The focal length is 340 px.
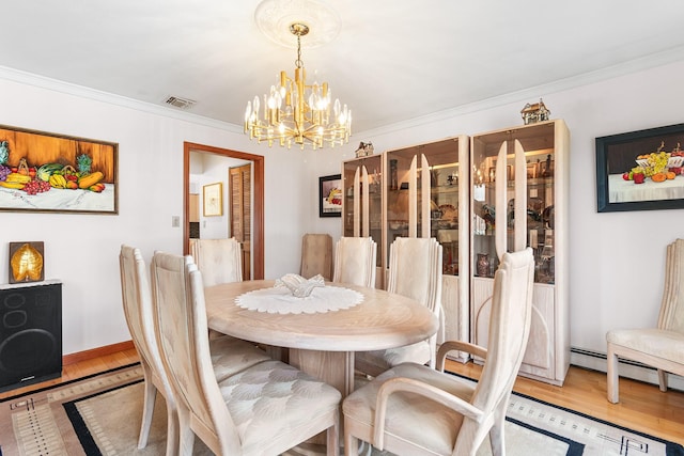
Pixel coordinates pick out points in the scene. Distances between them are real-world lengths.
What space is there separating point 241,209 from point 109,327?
234cm

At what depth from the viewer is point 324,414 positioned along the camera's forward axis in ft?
4.34

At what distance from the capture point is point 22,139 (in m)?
2.61

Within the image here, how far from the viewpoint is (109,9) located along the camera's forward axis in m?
1.82

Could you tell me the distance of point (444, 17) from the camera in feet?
6.26

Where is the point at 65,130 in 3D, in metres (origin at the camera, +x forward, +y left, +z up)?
(2.81, 2.31, 0.81)

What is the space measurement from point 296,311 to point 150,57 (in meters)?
2.07

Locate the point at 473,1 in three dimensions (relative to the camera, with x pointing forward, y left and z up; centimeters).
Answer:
(178, -70, 120)

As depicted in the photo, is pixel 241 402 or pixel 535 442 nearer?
pixel 241 402

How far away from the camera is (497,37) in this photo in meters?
2.12

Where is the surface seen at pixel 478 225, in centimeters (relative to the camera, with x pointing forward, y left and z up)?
(294, -119, 2)

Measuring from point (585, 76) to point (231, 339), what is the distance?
3.22 m

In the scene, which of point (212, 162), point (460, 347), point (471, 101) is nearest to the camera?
point (460, 347)

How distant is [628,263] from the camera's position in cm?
252

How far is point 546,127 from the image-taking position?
253 cm

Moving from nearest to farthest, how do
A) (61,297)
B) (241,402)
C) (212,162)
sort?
(241,402), (61,297), (212,162)

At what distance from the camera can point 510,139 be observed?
2.72m

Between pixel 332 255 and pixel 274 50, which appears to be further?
pixel 332 255

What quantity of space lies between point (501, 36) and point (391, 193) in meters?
1.68

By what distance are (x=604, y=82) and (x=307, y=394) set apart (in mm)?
3064

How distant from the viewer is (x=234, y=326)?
1.43 m

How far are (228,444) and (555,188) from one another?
2.58m

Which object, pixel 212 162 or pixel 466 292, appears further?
pixel 212 162
